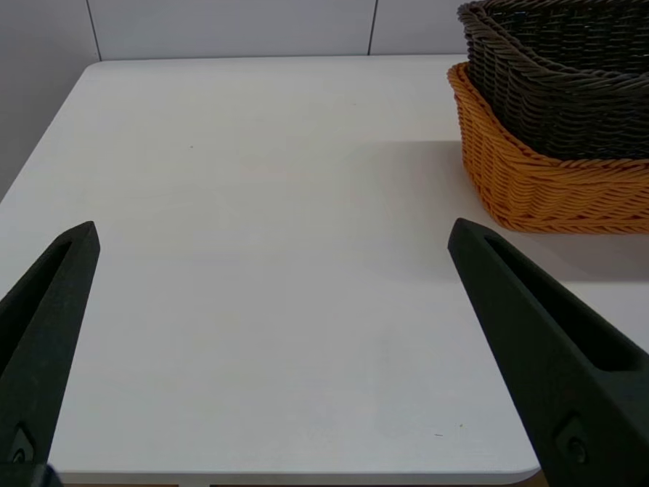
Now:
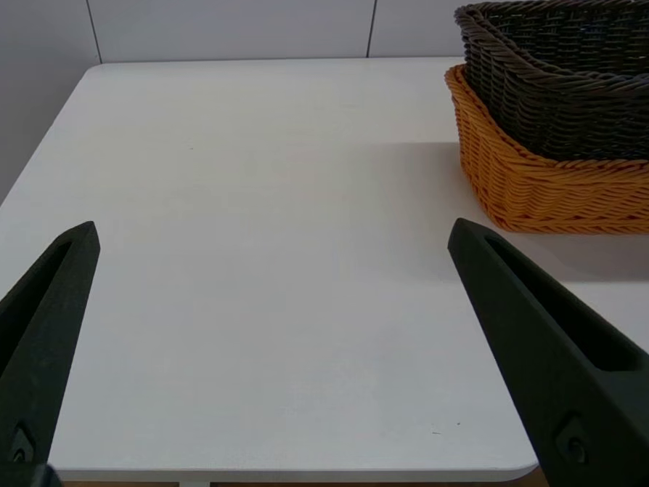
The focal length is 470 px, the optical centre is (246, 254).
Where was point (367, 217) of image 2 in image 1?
[369, 216]
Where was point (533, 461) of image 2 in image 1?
[535, 464]
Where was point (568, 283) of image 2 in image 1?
[568, 283]
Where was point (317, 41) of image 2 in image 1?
[318, 39]
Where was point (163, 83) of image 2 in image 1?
[163, 80]
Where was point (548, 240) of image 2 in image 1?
[551, 240]
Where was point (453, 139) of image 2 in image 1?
[455, 138]
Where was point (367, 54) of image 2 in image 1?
[369, 51]
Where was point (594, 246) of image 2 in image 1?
[597, 246]
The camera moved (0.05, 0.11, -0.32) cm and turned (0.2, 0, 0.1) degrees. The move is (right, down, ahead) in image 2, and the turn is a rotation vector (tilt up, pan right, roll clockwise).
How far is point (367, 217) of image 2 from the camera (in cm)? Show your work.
Same point in image 1: (369, 216)
Lens distortion: small
Without the rotation = (369, 216) rotated by (-0.2, 0, -0.1) degrees = (369, 217)
Parallax in x = 369 - 367 = 2 px, too small to triangulate
Estimated depth ≈ 43.0 cm
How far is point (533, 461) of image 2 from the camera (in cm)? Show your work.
Same point in image 1: (535, 464)
Lens distortion: small
Without the rotation = (535, 464) rotated by (-0.2, 0, -0.1) degrees = (536, 465)
Parallax in y = 465 - 461 = 4 px, too small to triangulate
Estimated depth ≈ 27.2 cm
